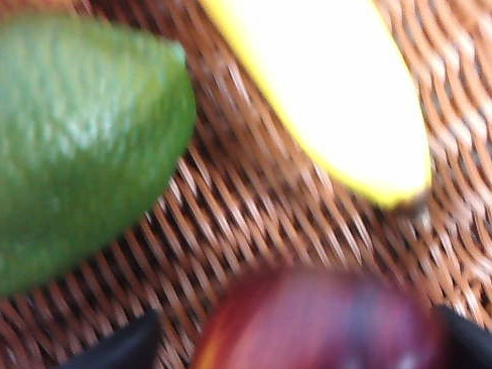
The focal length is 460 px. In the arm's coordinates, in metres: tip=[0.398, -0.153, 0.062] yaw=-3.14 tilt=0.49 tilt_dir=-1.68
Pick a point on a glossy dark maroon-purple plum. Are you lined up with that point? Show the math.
Glossy dark maroon-purple plum: pixel (317, 366)
Where the gripper would land: (303, 320)
Gap right in the picture ≈ 0.000 m
Gap up in the picture ≈ -0.005 m
Picture right, in the arm's axes = (cos(yaw), sin(yaw)) = (cos(-3.14), sin(-3.14)) = (-1.000, -0.002)
Picture up, in the arm's axes = (-sin(yaw), cos(yaw)) = (0.002, -1.000)
Move = gap right × picture right + gap up × picture up = 0.000 × (-1.000, -0.002) + (-0.005) × (0.002, -1.000) = (0.000, 0.005) m
New position = tip + move = (0.398, -0.153) + (0.000, 0.005) = (0.398, -0.148) m
Length of the move = √(0.000² + 0.005²) = 0.005 m
Lined up (within 0.02 m)? 0.005 < 0.02, so yes
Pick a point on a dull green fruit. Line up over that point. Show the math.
Dull green fruit: pixel (65, 149)
Where the gripper would land: (303, 320)
Gap right in the picture ≈ -0.052 m
Gap up in the picture ≈ 0.039 m
Picture right, in the arm's axes = (cos(yaw), sin(yaw)) = (cos(-3.14), sin(-3.14)) = (-1.000, -0.002)
Picture up, in the arm's axes = (-sin(yaw), cos(yaw)) = (0.002, -1.000)
Move = gap right × picture right + gap up × picture up = -0.052 × (-1.000, -0.002) + 0.039 × (0.002, -1.000) = (0.052, -0.039) m
New position = tip + move = (0.398, -0.153) + (0.052, -0.039) = (0.450, -0.192) m
Length of the move = √(0.052² + (-0.039)²) = 0.065 m
Lined up before the move (within 0.02 m)? 0.065 ≥ 0.02, so no
